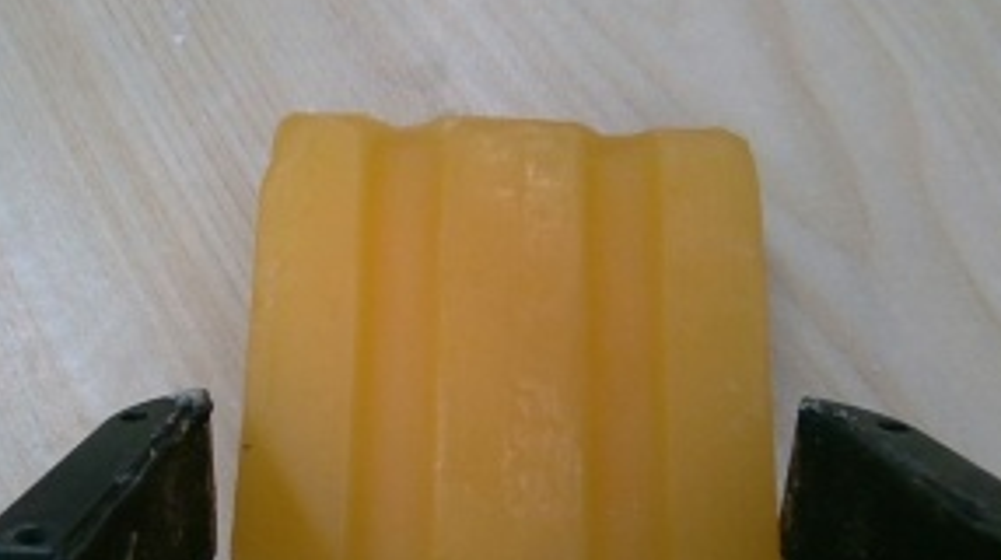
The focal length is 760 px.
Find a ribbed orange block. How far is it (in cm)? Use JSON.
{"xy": [505, 467], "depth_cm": 10.1}
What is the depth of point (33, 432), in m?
0.130
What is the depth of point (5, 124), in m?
0.140
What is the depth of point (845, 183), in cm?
14.2
